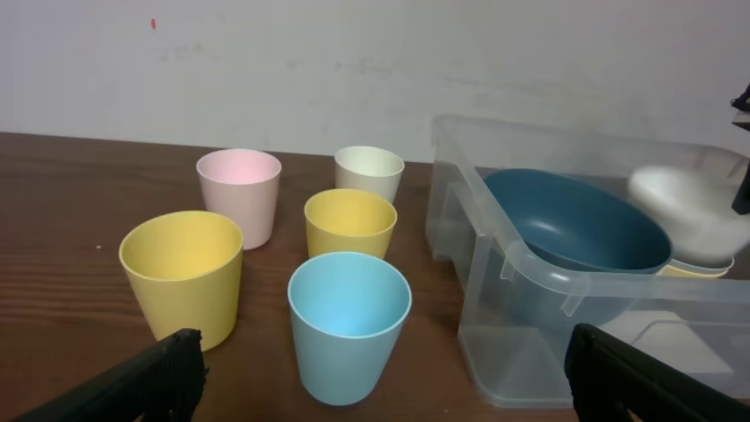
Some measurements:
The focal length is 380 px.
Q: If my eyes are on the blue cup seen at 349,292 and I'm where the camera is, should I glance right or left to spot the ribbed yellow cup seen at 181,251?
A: left
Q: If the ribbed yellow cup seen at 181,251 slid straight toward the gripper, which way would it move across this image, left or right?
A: right
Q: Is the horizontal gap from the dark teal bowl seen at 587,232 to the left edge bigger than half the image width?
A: yes
